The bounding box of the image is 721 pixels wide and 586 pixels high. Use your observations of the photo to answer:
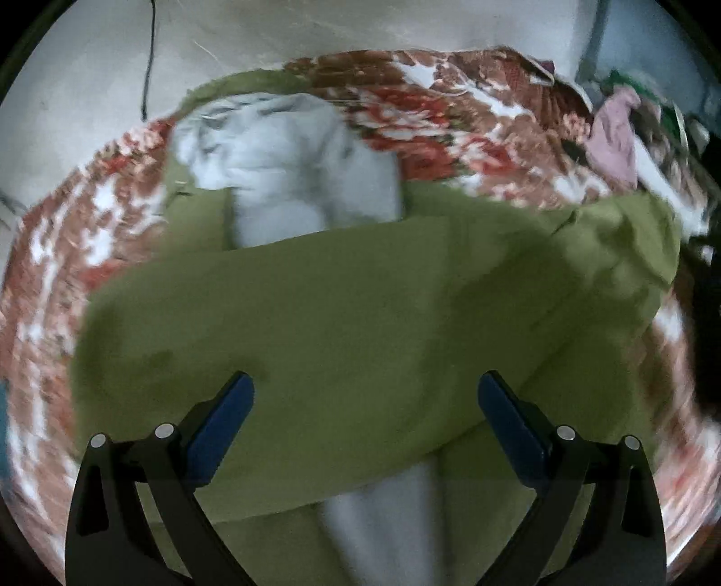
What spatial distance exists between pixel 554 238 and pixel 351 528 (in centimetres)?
35.0

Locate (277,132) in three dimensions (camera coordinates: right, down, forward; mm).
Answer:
(-117, -218, 307)

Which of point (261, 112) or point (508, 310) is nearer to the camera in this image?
point (508, 310)

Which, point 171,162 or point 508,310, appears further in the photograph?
point 171,162

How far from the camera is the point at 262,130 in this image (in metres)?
0.31

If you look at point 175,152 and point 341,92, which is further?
point 341,92

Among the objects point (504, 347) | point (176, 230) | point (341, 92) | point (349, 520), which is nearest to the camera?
point (349, 520)

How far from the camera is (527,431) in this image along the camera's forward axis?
0.07m

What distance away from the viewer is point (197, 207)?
26.7cm

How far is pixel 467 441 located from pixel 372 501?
0.08 m

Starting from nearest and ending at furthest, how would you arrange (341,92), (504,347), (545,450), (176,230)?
(545,450), (504,347), (176,230), (341,92)

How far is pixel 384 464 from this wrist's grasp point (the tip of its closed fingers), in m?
0.09

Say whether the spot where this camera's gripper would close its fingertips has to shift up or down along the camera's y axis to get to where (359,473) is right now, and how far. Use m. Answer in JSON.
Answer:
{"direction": "down", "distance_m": 0.087}

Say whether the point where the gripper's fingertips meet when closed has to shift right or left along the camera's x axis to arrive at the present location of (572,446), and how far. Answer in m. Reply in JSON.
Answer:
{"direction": "right", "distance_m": 0.061}

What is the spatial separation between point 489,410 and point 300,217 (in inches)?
10.34

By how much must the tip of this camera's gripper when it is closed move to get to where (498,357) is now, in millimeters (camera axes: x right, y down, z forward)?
(108, 14, 72)

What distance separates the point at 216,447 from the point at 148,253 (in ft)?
1.16

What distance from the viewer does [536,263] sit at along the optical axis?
242 millimetres

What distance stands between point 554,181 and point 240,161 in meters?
0.52

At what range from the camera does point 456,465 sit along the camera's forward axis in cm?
17.0

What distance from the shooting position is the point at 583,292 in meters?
0.23

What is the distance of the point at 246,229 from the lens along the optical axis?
26.4cm

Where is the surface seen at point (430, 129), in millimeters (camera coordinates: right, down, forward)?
(121, -313, 436)

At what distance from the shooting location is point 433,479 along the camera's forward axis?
0.537ft

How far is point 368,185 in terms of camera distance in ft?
0.87

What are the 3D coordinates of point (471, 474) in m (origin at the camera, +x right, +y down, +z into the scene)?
(0.079, 0.133, 0.166)

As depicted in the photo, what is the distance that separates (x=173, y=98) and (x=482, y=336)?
813 millimetres
